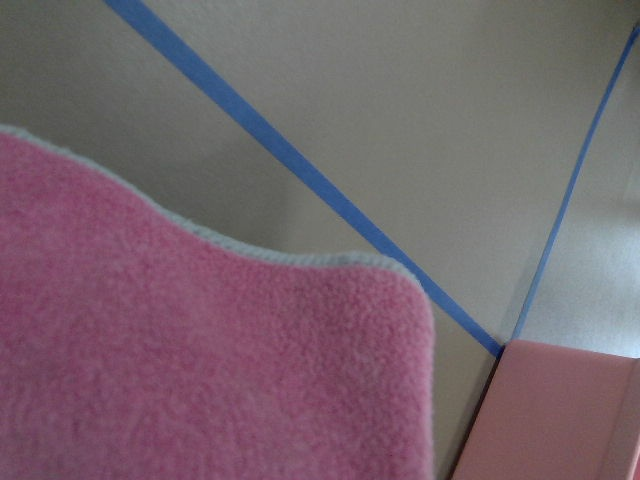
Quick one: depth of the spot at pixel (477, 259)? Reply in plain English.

The distance from the camera to the spot at pixel (477, 259) is 32.6 cm.

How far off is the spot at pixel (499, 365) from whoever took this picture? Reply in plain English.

The distance between the lens and the spot at pixel (499, 365) is 36.0 cm.

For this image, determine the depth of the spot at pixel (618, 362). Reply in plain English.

From the lens, the spot at pixel (618, 362) is about 30.7 cm away.

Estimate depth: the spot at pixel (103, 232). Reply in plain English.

Measured from the camera, the spot at pixel (103, 232) is 14.8 cm away.

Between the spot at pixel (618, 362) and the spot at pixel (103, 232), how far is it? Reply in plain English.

Taking depth into account, the spot at pixel (103, 232) and the spot at pixel (618, 362) are 32.3 cm apart.

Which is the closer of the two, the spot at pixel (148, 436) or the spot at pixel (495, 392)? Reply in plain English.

In the comparison between the spot at pixel (148, 436) and the spot at pixel (495, 392), the closer to the camera is the spot at pixel (148, 436).

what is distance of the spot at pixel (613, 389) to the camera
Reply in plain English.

The spot at pixel (613, 389) appears at a camera distance of 30.0 cm.

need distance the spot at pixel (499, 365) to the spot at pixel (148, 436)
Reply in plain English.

As the crow flies, the spot at pixel (499, 365) to the spot at pixel (148, 436) is 30.3 cm.

